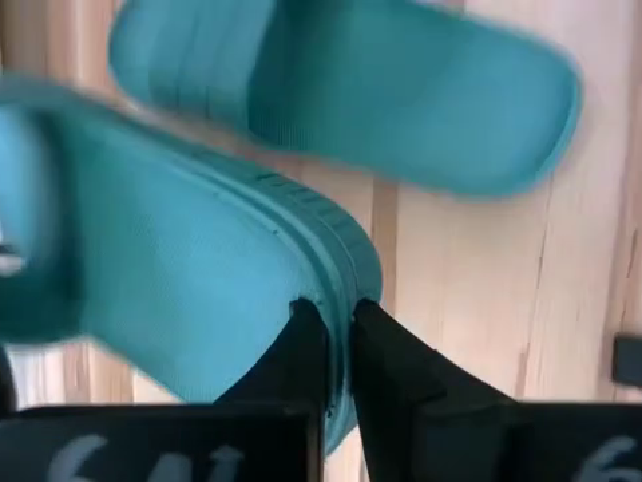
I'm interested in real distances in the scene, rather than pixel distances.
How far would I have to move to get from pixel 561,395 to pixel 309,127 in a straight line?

19.6 cm

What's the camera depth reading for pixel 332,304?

9.7 cm

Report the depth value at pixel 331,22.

21.9 cm

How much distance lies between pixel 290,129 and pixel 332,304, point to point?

15.9 cm

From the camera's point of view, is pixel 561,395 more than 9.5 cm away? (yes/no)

yes

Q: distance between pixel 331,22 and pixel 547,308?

18.6 cm

